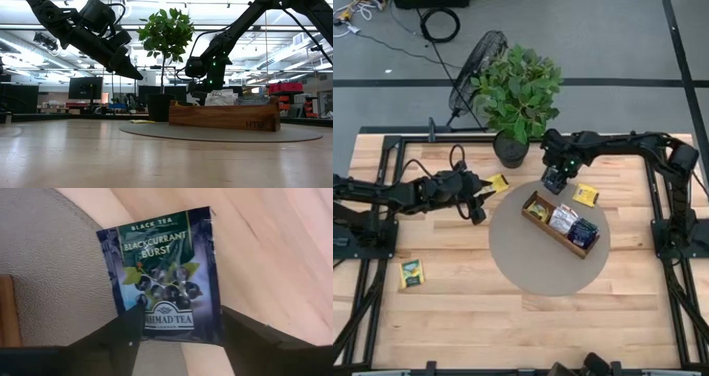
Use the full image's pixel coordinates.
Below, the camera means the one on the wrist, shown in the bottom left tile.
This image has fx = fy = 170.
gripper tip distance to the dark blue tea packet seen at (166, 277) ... 0.033 metres
